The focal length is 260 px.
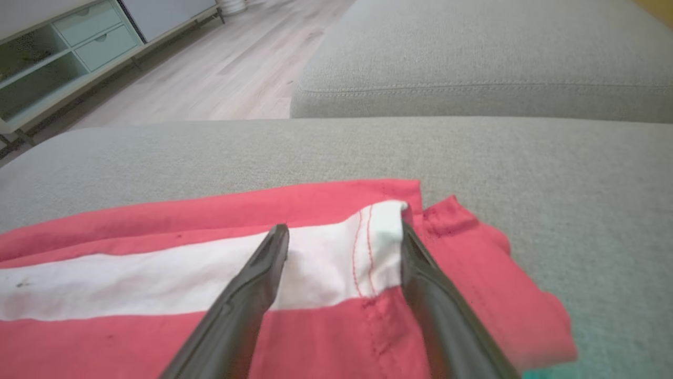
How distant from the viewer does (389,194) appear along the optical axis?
0.431 ft

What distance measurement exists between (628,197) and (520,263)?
8.2cm

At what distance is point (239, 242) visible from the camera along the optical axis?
0.387 feet

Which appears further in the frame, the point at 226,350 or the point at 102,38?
the point at 102,38

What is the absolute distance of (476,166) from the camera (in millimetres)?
165

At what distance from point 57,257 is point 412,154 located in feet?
0.706

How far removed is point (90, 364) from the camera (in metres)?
0.088

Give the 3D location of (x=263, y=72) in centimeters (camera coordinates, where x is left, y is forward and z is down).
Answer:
(39.6, 137.9, -74.0)

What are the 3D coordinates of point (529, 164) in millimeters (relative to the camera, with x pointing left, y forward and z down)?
(-121, 160, -29)

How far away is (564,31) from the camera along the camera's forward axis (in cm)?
31.0

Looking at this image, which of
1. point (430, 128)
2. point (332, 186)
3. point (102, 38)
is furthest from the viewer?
point (102, 38)

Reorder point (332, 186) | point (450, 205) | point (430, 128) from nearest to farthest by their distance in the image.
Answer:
point (450, 205) < point (332, 186) < point (430, 128)

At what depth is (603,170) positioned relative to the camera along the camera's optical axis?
14.8cm

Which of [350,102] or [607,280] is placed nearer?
[607,280]

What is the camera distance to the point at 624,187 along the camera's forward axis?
13.6 centimetres

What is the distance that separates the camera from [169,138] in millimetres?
279

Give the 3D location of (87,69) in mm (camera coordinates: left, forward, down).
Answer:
(1500, 1475, -846)

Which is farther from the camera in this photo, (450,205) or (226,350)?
(450,205)

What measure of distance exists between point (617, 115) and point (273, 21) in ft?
7.929

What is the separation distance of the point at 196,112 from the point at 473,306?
141.0cm

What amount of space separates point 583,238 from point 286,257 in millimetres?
139

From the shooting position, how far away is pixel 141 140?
29.1 cm

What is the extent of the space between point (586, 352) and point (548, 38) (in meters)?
0.384
